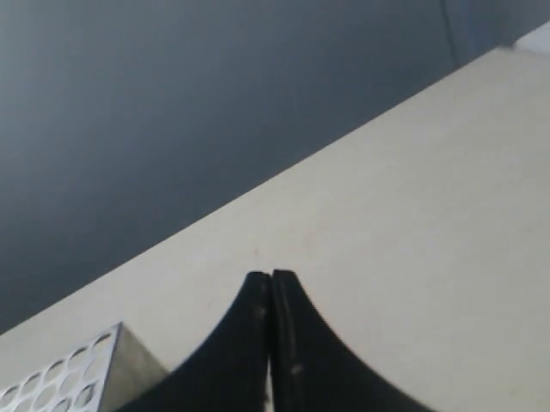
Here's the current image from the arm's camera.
* **distance between the rack at (x=68, y=379) and pixel (x=533, y=40) (centimeters):** 71.1
* **pixel (x=322, y=298) distance from pixel (x=61, y=53) (centimeters):** 73.2
* **distance from camera to the rack at (x=68, y=379) (centimeters):** 36.8
* **lens-to-pixel (x=61, y=53) distance (centimeters):** 83.9
